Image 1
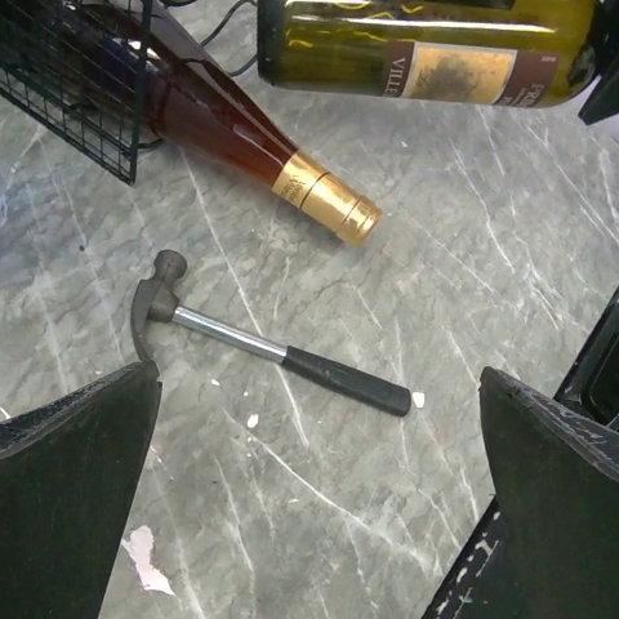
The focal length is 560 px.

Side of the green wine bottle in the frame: right.
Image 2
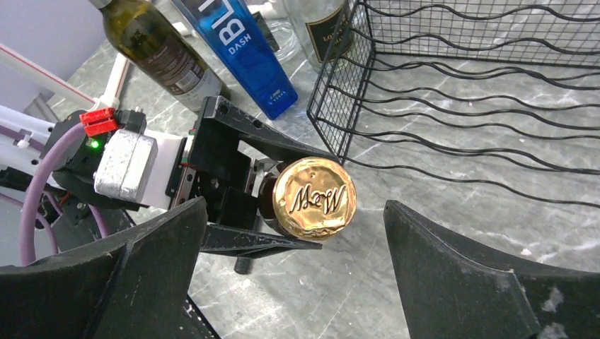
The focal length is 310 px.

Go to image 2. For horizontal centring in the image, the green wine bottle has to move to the right.
